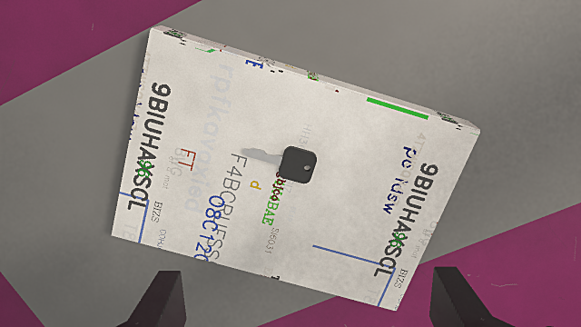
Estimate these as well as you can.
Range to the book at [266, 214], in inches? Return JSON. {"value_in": 11.4}
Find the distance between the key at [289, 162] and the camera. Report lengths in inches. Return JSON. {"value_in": 10.7}
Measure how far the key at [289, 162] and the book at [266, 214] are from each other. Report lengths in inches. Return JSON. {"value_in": 1.6}
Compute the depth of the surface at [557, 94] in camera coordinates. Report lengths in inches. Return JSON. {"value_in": 11.1}
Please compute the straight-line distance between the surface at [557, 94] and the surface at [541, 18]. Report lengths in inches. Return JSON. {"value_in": 1.9}
